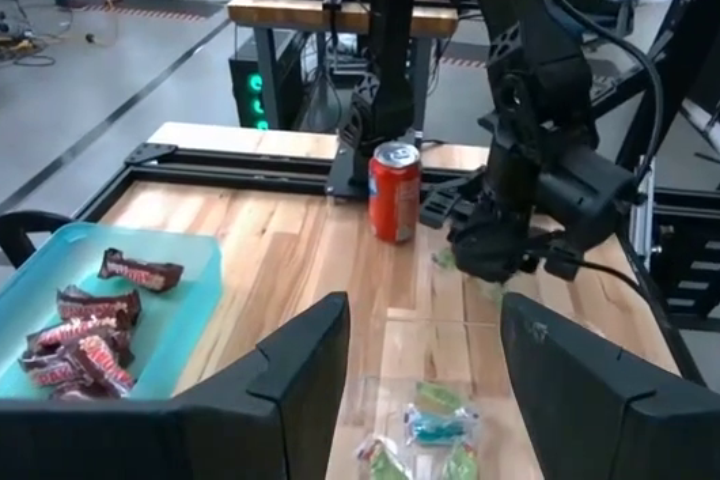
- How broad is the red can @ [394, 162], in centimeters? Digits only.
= 6.1
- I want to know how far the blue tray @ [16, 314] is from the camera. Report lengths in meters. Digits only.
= 0.444
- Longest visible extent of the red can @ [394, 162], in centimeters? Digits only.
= 13.0
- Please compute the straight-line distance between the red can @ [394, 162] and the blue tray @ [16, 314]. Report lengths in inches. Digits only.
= 16.9
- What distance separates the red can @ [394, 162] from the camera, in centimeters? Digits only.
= 52.4
